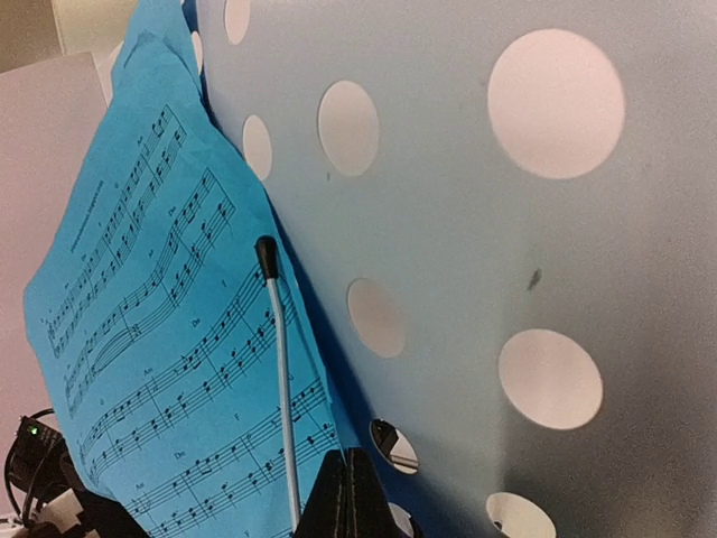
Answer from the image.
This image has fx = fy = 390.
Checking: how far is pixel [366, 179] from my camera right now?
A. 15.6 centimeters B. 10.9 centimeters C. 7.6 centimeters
C
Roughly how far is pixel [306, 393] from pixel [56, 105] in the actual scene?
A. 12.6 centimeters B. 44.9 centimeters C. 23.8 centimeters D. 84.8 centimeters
D
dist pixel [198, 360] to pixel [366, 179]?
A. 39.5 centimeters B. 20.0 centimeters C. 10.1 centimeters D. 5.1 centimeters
C
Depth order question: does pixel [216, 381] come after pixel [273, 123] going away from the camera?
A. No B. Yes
B
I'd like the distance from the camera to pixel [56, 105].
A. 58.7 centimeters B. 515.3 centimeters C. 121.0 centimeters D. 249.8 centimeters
A
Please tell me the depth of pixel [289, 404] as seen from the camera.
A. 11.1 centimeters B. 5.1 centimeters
A
